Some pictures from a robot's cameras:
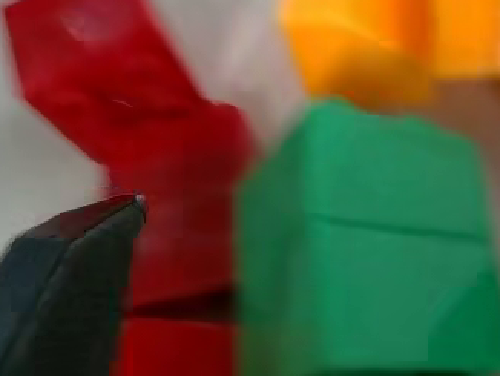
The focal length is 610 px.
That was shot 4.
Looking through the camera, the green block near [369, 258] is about 8.7 cm away.
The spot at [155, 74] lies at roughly 13.1 cm from the camera.
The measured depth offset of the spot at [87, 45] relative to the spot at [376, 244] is 3.7 cm.
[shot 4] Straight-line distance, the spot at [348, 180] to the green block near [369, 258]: 1.3 cm.
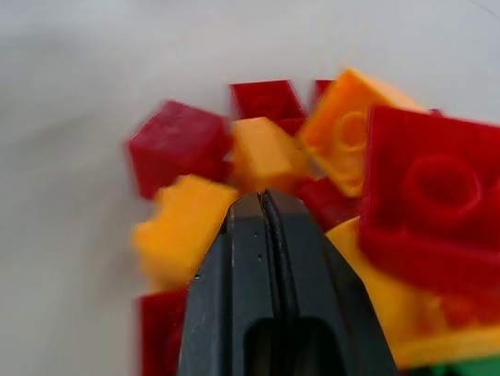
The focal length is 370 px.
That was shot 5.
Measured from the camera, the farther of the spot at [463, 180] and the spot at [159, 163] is the spot at [159, 163].
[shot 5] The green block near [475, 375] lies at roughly 9.0 cm from the camera.
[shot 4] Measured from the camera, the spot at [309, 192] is 9.0 cm away.
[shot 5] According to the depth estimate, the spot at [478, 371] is 9.0 cm from the camera.
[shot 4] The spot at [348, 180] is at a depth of 9.2 cm.
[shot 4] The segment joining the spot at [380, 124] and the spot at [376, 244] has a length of 2.1 cm.
